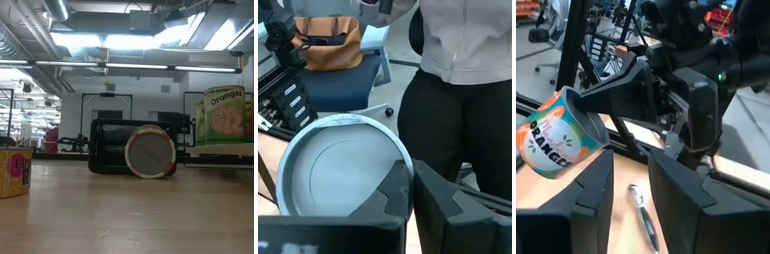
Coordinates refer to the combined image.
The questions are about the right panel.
Along where the gripper points, the separation between its tips and the orange-labelled can @ <555, 141> is 2.9 inches.
Measured left/right from the fingertips, the orange-labelled can @ <555, 141> sits 2.2 inches to the left.
